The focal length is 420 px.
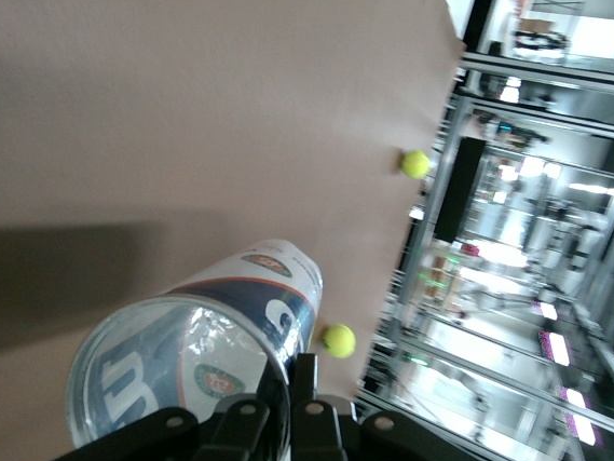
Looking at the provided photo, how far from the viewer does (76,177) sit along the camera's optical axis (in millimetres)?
263

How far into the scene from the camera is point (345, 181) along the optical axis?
0.708 meters

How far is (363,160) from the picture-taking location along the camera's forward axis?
0.754m

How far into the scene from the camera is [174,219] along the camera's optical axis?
0.356 metres

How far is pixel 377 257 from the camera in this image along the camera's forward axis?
43.62 inches

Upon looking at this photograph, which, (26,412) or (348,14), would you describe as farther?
(348,14)

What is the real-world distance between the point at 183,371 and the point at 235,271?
0.061m

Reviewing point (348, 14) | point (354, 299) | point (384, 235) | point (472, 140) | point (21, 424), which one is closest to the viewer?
point (21, 424)

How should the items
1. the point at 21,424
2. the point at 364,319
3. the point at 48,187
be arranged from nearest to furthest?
the point at 48,187, the point at 21,424, the point at 364,319

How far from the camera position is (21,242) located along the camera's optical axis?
0.244m

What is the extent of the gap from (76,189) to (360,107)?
0.489 m

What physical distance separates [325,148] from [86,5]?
1.261 feet

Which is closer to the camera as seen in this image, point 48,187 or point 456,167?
point 48,187

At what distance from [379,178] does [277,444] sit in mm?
794

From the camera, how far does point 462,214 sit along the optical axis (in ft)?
6.297

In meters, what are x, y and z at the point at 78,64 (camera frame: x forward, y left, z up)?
(0.242, 0.131, 0.095)

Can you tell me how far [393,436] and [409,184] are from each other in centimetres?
113.4

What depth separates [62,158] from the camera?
9.87 inches

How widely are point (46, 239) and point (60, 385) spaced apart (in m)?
0.116

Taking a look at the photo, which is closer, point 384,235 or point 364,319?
point 384,235

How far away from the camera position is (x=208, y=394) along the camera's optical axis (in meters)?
0.205

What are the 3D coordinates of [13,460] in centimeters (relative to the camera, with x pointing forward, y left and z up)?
(28.4, 19.8, -15.6)

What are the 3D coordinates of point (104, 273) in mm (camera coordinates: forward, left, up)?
(306, 148, -31)
